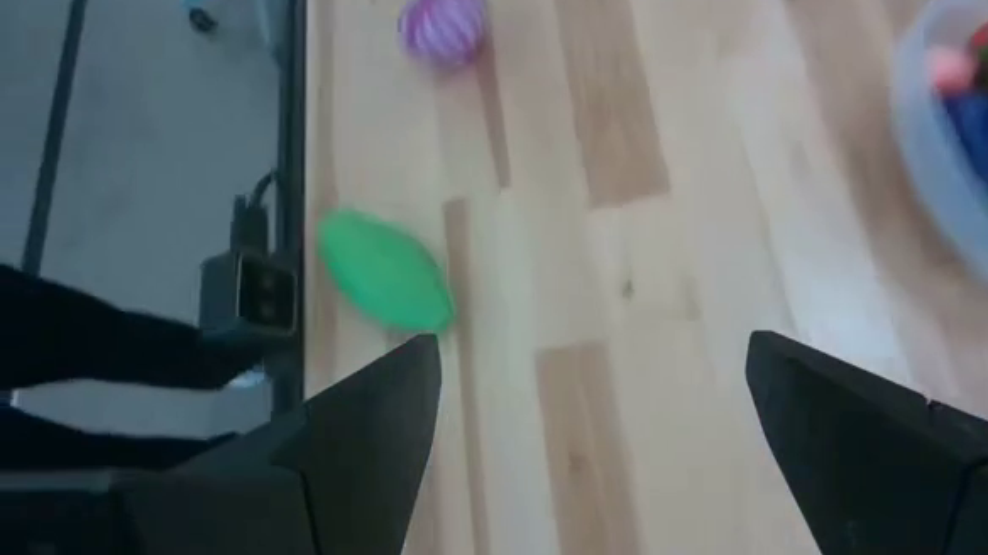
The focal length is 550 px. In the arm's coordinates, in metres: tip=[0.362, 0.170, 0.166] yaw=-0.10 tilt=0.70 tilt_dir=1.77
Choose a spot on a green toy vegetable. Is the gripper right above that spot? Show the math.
Green toy vegetable: pixel (388, 268)
Where the gripper would land: (650, 400)
Offset right in the image ≈ -0.132 m
Offset up in the image ≈ 0.068 m
Image right, in the arm's axes = (cos(yaw), sin(yaw)) = (cos(-0.10), sin(-0.10)) = (0.995, -0.100)
Image up, in the arm's axes = (-sin(yaw), cos(yaw)) = (0.100, 0.995)
Move = offset right * image right + offset up * image up = -0.132 * (0.995, -0.100) + 0.068 * (0.100, 0.995) = (-0.125, 0.081) m
Target = tip + move = (0.362, 0.170) + (-0.125, 0.081) = (0.237, 0.251) m
Distance to move = sqrt((-0.125)^2 + 0.081^2) = 0.149 m
Lined up (within 0.02 m)? 0.149 >= 0.02, so no
